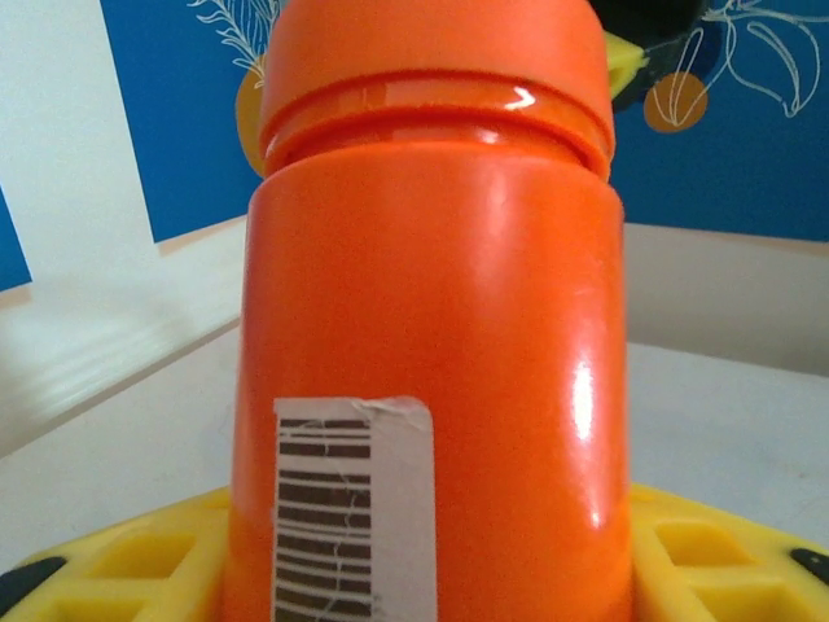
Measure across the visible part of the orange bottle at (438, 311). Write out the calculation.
True size ≈ 4.6 cm
Opposite edges: (244, 311), (622, 311)
Apparent size = 622 - 244 = 378 px
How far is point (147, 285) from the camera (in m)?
0.538
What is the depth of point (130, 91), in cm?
48.8
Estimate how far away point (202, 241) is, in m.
0.598
